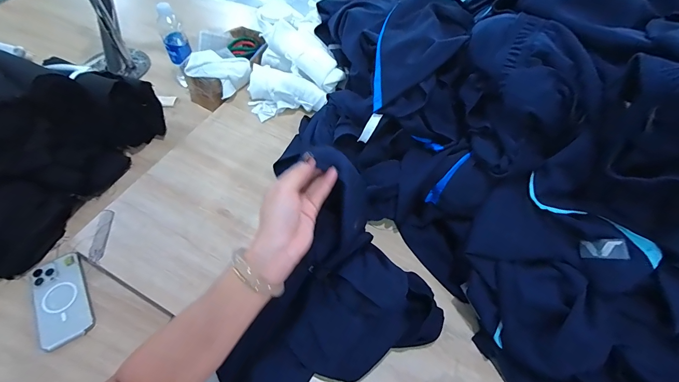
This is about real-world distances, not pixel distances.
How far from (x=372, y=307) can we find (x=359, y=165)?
0.27 m

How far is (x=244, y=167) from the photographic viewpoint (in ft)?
2.27

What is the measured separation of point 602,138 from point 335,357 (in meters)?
0.45

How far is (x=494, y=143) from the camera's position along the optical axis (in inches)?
19.21

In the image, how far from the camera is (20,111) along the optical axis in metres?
0.55

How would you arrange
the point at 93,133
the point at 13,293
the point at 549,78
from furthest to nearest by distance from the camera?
the point at 93,133
the point at 13,293
the point at 549,78

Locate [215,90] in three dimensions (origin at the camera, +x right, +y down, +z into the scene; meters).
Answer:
(-0.311, -0.251, 0.779)

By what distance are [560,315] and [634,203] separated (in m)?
0.17

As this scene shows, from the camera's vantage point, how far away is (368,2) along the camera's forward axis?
71.3 cm

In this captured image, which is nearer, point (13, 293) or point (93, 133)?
point (13, 293)

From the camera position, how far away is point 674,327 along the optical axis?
41.4cm

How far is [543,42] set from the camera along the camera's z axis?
0.41m

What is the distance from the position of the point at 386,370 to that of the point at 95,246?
53.8 cm

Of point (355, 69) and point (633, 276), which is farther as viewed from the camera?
point (355, 69)

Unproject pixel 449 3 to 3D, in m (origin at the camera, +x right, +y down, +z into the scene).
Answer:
(0.205, -0.353, 0.602)

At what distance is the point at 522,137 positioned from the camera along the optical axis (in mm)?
452

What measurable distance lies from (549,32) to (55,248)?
892mm

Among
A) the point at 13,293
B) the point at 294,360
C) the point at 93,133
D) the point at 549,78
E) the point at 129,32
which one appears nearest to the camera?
the point at 549,78

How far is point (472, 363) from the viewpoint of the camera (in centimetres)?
49.3

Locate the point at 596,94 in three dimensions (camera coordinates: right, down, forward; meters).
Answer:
(0.325, -0.122, 0.411)

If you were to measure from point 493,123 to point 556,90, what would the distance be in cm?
8.8

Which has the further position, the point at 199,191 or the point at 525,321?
the point at 199,191

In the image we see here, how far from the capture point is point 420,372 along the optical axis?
1.562 ft
